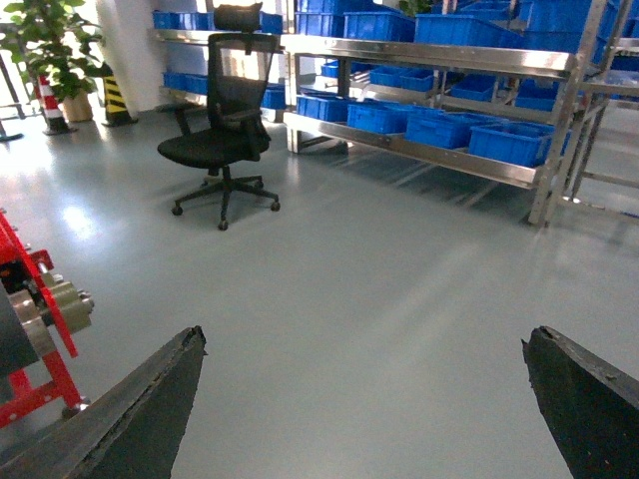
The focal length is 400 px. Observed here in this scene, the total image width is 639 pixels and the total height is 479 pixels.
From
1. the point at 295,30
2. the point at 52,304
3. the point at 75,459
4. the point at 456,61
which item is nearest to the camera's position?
the point at 75,459

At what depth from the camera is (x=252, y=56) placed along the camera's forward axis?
7.237 feet

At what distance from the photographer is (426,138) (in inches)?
96.17

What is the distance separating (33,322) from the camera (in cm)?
47.2

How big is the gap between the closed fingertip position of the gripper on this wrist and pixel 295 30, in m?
3.194

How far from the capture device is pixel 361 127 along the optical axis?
8.790 ft

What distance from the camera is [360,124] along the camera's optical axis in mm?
2671

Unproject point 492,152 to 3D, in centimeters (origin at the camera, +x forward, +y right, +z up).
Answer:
(217.3, 90.1, 52.6)

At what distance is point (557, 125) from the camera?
6.583ft

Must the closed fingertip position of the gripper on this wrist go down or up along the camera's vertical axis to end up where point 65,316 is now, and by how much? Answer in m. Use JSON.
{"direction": "down", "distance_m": 0.060}

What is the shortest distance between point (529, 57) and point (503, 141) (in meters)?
0.411

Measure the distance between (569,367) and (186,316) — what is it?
1.645 metres

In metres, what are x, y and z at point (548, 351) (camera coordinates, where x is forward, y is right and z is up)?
(0.092, 0.051, -0.024)

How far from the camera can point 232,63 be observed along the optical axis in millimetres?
2279

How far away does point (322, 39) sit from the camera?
2.605 m

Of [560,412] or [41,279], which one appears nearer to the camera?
[560,412]

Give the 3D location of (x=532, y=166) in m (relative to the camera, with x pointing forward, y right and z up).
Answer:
(2.118, 1.091, 0.439)

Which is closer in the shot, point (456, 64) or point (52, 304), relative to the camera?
point (52, 304)

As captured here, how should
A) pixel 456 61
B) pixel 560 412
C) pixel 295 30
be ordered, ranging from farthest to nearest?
1. pixel 295 30
2. pixel 456 61
3. pixel 560 412

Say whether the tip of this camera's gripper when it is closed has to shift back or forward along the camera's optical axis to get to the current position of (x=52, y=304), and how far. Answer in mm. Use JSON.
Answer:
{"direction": "forward", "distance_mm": 372}

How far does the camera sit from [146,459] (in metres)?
0.074

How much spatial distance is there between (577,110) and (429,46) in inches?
32.34

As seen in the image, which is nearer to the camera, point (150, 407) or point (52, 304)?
point (150, 407)

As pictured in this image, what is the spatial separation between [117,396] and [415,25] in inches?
101.57

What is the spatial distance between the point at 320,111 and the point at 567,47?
1525mm

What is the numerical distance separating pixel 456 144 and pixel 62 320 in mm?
2332

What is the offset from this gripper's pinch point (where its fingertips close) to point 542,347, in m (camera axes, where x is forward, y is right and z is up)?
(-0.007, 0.042, 0.000)
